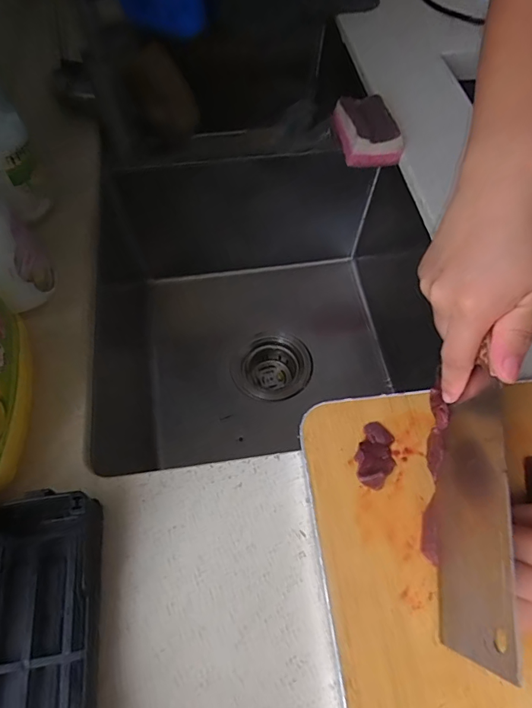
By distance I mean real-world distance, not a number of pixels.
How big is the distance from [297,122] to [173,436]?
62.2 cm

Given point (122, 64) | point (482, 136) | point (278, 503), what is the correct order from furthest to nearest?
point (122, 64)
point (278, 503)
point (482, 136)

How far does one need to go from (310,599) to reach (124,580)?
0.127 m

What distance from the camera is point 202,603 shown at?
0.293 meters

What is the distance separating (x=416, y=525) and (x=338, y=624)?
0.277ft

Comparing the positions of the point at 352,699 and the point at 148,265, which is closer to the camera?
the point at 352,699

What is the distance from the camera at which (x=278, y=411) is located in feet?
1.936

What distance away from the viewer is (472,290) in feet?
0.792

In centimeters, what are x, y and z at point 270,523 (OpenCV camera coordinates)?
(0.3, 12.3, 31.9)

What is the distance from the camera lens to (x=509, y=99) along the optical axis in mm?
251

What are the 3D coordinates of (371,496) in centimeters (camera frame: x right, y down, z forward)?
(7.6, 10.2, 31.5)

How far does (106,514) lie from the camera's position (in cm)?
31.9

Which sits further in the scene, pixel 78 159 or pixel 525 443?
pixel 78 159

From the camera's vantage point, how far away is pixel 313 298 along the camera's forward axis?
72.7 centimetres

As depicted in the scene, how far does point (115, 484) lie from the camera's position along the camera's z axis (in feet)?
1.085

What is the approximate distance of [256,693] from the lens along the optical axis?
0.885ft

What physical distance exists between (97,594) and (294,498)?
0.149 meters

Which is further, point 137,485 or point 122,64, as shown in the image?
point 122,64

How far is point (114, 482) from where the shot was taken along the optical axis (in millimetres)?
331

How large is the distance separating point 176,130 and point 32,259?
364 millimetres

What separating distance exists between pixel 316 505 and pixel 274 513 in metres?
0.033

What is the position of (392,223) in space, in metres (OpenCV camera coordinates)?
(0.185, -0.190, 0.638)

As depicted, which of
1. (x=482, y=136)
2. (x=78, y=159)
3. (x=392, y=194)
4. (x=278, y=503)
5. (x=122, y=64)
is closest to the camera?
(x=482, y=136)
